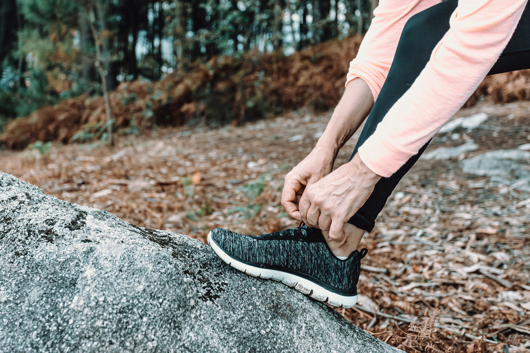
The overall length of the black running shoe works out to 11.2 inches.
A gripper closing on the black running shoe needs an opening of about 4.4 inches.
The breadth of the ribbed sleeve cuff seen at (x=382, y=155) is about 2.9 inches.
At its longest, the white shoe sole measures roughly 11.2 inches.
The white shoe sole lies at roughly 26.7 inches from the camera.
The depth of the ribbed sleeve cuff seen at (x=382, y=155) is 22.3 inches.
